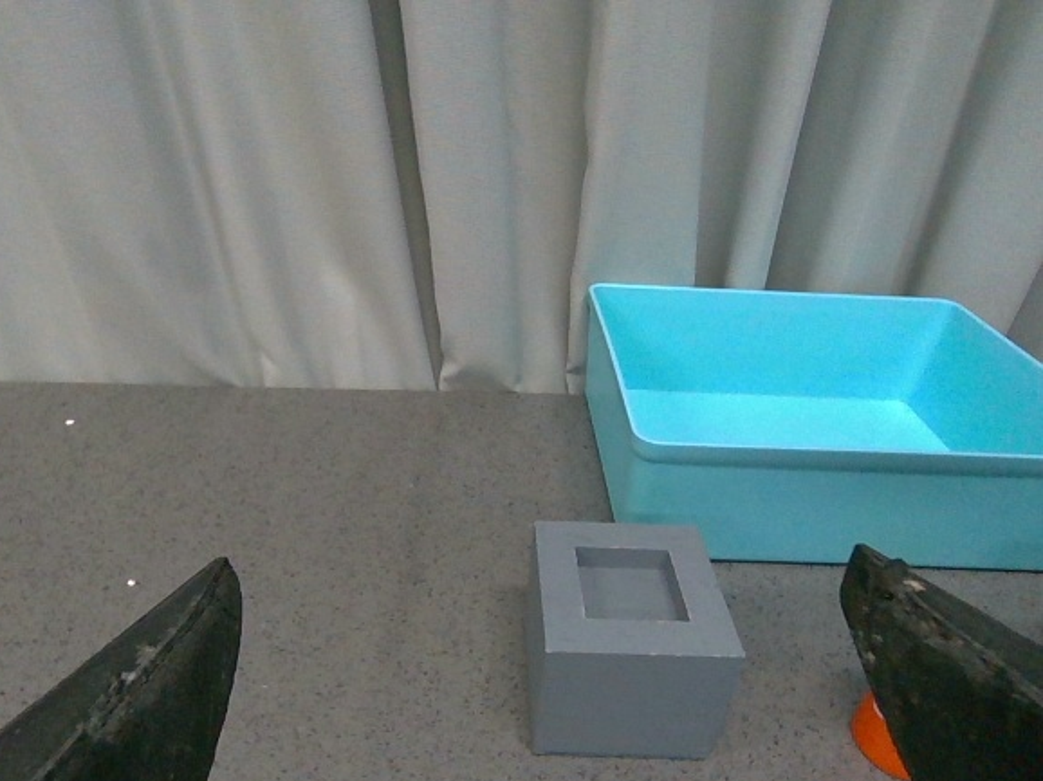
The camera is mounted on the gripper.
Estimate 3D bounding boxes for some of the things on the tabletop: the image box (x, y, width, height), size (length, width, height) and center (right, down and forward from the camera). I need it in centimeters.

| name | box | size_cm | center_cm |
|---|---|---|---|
| gray square block | [525, 523, 220, 235] | [9.5, 8.8, 8.1] | [4.9, 13.3, 37.5] |

